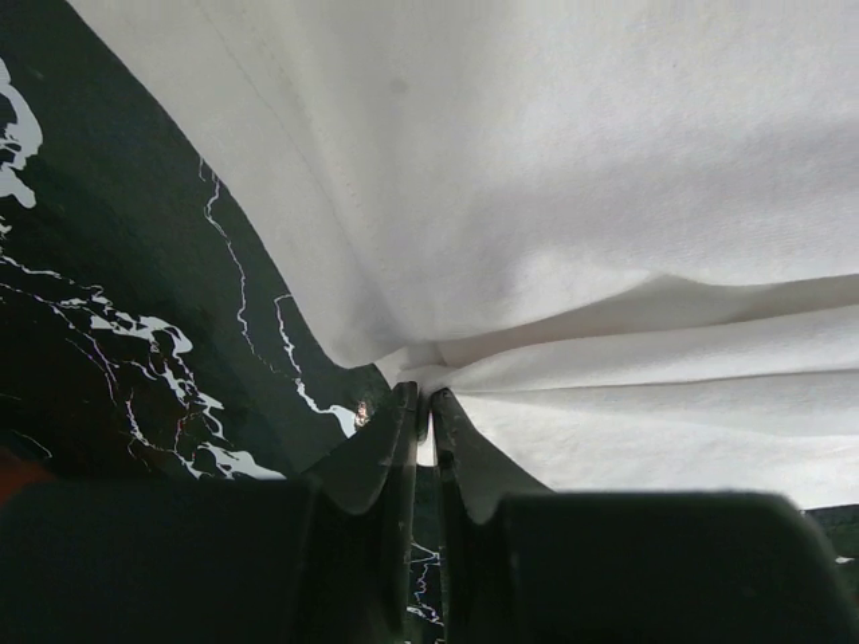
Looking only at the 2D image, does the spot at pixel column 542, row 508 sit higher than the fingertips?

no

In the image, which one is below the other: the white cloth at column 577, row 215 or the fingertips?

the fingertips

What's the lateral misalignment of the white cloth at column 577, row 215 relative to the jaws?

right by 4 cm

